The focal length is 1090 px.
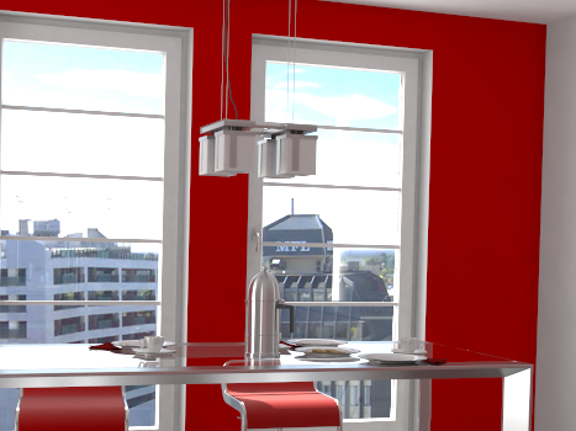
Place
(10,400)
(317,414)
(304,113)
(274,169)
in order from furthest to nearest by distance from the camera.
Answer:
(304,113) → (10,400) → (317,414) → (274,169)

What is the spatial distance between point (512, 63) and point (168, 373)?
3601 millimetres

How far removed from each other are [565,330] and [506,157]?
999 millimetres

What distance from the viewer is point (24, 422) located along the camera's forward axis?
3880mm

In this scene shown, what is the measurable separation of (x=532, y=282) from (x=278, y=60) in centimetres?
186

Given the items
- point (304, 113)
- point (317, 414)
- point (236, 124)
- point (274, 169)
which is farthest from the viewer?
point (304, 113)

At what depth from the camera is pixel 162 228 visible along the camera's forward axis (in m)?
5.48

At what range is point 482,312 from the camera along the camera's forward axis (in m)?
5.92

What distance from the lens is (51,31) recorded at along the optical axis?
532cm

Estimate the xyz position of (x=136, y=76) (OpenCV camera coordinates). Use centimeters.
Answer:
(-75, -68, 546)

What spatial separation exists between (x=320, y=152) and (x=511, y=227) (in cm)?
115

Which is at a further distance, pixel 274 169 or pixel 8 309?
pixel 8 309

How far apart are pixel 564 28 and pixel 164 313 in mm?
2612

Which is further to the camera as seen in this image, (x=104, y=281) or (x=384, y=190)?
(x=384, y=190)

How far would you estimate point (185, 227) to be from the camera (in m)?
5.48

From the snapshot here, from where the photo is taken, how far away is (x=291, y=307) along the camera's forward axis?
11.3 feet

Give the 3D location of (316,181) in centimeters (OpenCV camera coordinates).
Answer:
(15, -18, 575)

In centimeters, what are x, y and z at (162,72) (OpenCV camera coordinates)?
(-62, -71, 551)

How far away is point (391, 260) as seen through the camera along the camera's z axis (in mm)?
5886

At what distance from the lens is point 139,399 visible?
17.8ft

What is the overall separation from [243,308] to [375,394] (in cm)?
93

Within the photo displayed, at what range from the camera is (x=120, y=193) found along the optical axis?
17.8 ft

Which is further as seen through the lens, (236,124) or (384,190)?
(384,190)
